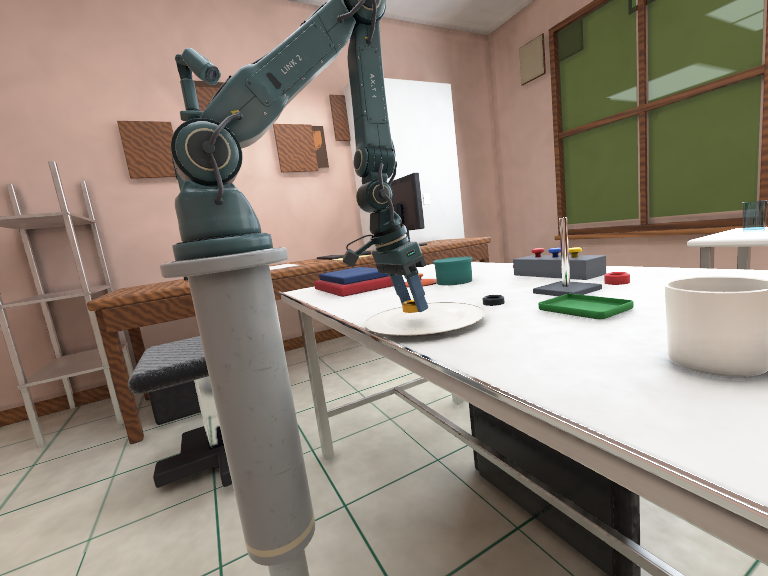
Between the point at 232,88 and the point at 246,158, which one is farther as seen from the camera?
the point at 246,158

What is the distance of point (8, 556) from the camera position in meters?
1.207

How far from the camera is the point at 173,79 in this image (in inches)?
101.01

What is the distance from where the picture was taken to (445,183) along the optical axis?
3.404m

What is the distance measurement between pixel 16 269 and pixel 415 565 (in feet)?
9.469

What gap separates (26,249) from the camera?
2.252 metres

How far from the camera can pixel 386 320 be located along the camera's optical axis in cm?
74.0

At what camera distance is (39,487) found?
1.576m

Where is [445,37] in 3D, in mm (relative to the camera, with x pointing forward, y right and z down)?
(3595, 623, -2536)

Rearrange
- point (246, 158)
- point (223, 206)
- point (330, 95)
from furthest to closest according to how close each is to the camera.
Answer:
point (330, 95), point (246, 158), point (223, 206)

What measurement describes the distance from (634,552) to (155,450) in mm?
1959

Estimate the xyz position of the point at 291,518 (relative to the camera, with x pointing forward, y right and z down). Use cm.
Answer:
(56.5, -14.7, 36.7)

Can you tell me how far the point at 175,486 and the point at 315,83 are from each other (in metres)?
3.021

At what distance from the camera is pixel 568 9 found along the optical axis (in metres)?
3.055

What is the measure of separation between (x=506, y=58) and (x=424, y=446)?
3908 millimetres

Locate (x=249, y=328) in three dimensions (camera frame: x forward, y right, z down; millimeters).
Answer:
(511, -193, 58)

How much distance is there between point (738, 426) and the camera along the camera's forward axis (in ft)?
0.950

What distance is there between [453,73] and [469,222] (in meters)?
1.534

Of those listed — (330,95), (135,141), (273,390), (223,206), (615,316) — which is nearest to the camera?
(223,206)

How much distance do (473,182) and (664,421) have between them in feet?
12.788

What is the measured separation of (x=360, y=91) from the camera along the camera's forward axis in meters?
0.598

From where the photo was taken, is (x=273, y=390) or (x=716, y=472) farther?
(x=273, y=390)

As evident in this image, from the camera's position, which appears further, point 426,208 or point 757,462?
point 426,208
